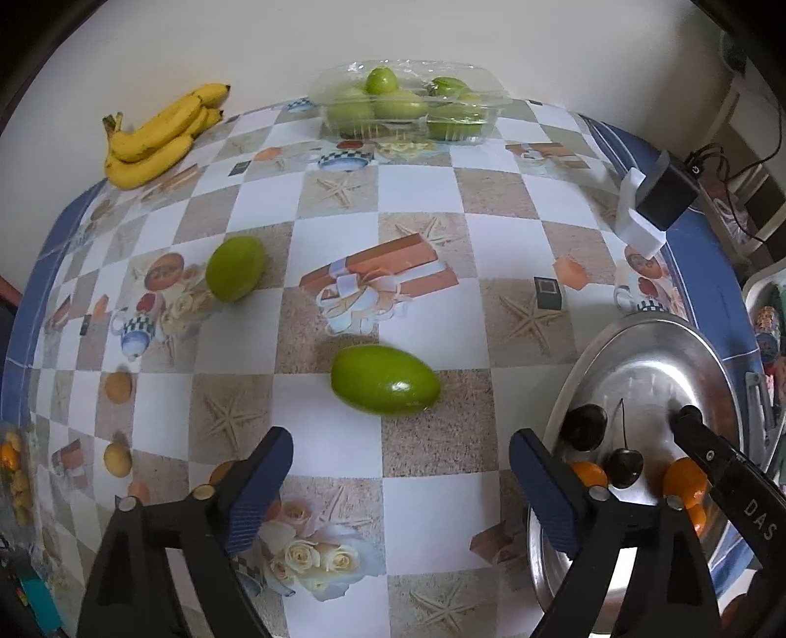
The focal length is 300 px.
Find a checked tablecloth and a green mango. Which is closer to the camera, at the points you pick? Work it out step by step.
Checked tablecloth: pixel (344, 255), depth ≈ 20.3 cm
Green mango: pixel (386, 386), depth ≈ 14.3 cm
Compare the depths: 14.3 < 20.3
Closer to the camera: green mango
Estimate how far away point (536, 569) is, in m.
0.11
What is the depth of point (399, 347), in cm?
18.2
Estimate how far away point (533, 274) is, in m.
0.20
